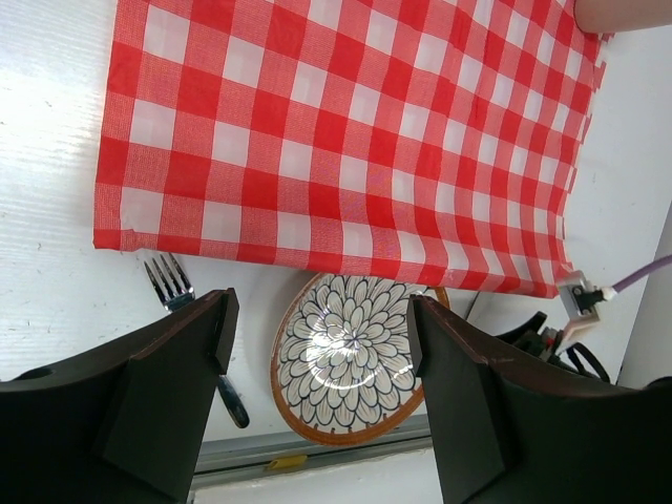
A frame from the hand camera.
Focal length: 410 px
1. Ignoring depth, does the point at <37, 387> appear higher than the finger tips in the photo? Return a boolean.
False.
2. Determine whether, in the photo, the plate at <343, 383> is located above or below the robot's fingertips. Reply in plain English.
The plate at <343, 383> appears below the robot's fingertips in the photo.
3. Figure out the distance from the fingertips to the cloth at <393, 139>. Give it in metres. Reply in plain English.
Distance from the claw tips to the cloth at <393, 139> is estimated at 0.283 metres.
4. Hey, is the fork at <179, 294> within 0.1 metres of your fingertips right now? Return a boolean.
False
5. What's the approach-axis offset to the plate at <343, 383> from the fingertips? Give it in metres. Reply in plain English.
The approach-axis offset between the TCP and the plate at <343, 383> is 0.088 metres.
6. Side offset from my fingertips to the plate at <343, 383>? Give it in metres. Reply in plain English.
The side-to-side move that centers the gripper on the plate at <343, 383> is 0.013 metres to the right.
